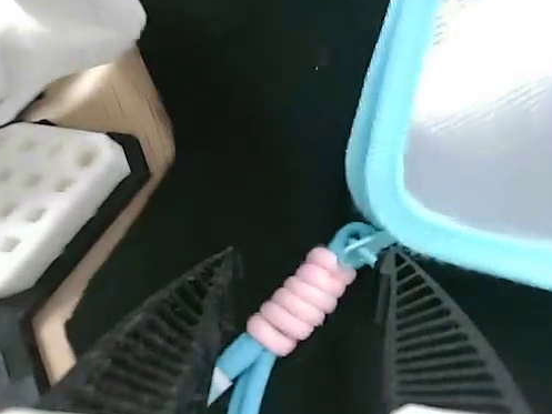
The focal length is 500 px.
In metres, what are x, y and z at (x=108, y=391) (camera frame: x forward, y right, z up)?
(0.085, -0.028, -0.031)

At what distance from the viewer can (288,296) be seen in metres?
0.144

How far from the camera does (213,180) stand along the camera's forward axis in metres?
0.162

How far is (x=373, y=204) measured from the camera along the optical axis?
5.34 inches

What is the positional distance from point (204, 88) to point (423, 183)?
0.251 feet

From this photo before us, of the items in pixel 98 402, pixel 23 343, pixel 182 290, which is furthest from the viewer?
pixel 23 343

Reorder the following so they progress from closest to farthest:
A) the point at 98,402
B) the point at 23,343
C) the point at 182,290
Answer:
the point at 98,402
the point at 182,290
the point at 23,343

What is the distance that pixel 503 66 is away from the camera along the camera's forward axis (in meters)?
0.159

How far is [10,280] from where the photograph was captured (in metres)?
0.143

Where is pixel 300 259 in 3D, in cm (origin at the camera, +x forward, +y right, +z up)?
(15.6, 0.8, -1.6)

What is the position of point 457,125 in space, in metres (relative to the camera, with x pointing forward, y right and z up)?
(0.158, 0.057, 0.025)

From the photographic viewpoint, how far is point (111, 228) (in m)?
0.161

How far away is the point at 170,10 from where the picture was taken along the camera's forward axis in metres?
0.169

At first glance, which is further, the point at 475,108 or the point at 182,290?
the point at 475,108

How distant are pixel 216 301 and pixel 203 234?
0.160ft

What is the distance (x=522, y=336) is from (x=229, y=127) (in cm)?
10.9

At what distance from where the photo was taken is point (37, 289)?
0.154 metres

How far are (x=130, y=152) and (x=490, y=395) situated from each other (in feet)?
0.398

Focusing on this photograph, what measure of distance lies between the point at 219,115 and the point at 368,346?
8.6 centimetres

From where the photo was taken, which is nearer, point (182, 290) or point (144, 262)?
point (182, 290)

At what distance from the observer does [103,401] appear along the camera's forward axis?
8.2cm

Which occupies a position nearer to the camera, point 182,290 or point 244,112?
point 182,290
